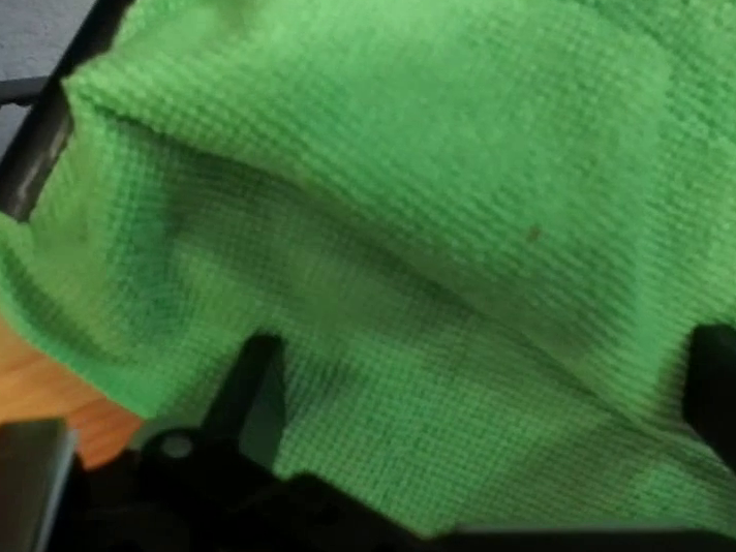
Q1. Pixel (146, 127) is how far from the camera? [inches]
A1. ~5.1in

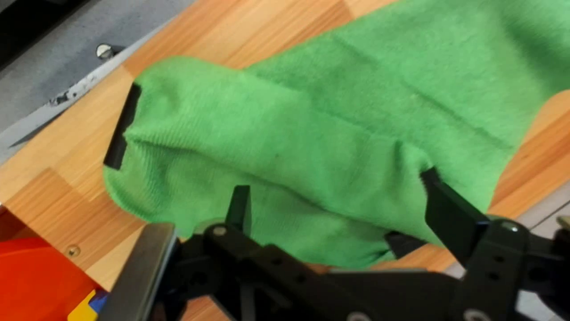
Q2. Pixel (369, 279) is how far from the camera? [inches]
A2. ~3.6in

